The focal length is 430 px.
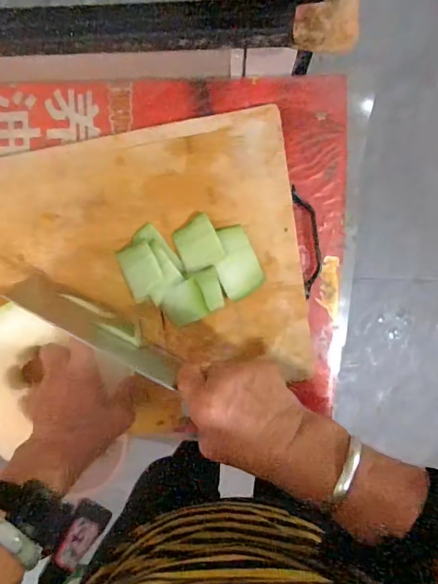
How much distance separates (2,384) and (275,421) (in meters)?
0.296

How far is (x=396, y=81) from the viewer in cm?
107.5

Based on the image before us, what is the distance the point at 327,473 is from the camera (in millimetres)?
309

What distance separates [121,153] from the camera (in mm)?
479

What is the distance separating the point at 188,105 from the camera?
49.1 centimetres

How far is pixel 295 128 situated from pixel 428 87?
0.797m

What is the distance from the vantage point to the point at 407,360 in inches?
46.59

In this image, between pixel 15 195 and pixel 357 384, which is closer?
pixel 15 195

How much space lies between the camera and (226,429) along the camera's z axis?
13.25 inches

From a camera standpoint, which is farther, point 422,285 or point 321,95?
point 422,285

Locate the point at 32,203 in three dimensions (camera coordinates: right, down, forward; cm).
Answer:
(-20.9, -9.9, 47.5)

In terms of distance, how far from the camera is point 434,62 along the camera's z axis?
1068 mm

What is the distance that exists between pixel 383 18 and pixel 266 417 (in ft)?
3.500

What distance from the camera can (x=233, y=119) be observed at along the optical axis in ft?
1.532

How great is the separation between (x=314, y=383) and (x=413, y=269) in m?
0.792

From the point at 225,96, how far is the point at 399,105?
0.782 meters

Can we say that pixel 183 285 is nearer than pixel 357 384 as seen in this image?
Yes

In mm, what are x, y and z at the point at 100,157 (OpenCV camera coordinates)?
(-133, -149, 479)

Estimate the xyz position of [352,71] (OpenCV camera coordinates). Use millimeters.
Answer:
(314, -524, 1078)

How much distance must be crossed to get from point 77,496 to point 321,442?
2.506 feet

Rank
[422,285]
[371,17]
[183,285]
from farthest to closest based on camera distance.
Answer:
[422,285] → [371,17] → [183,285]

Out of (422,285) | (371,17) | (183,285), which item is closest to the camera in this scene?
(183,285)

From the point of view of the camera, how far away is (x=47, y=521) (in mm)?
326
